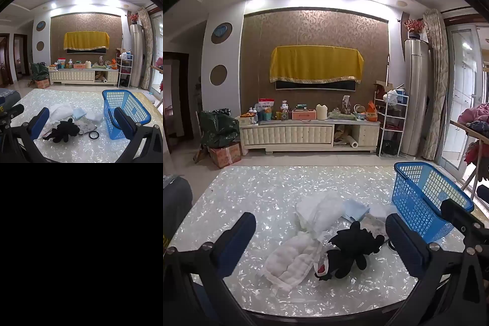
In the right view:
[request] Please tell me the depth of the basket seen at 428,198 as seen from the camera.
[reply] Depth: 0.9 feet.
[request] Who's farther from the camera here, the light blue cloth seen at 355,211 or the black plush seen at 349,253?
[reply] The light blue cloth is the more distant one.
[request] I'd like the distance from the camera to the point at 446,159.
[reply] 5.5 feet from the camera.
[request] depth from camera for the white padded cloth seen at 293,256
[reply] About 0.9 feet.
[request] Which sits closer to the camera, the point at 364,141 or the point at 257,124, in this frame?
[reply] The nearer one is the point at 257,124.
